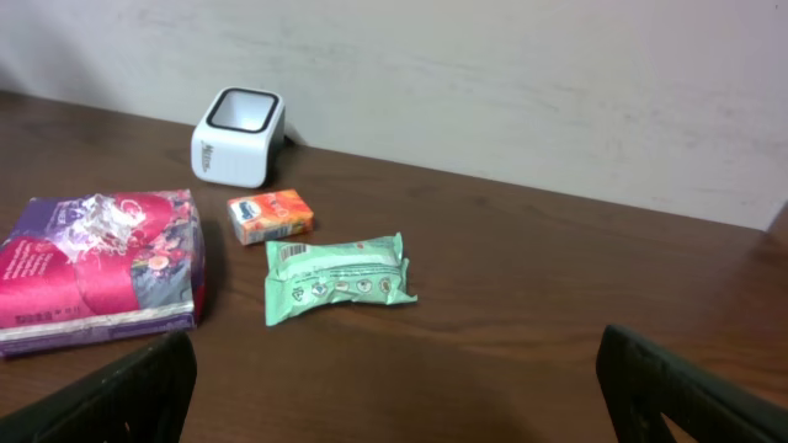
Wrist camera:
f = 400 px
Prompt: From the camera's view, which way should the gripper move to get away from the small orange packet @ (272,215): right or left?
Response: right

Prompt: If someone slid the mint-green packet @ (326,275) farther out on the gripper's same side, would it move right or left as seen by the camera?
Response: left

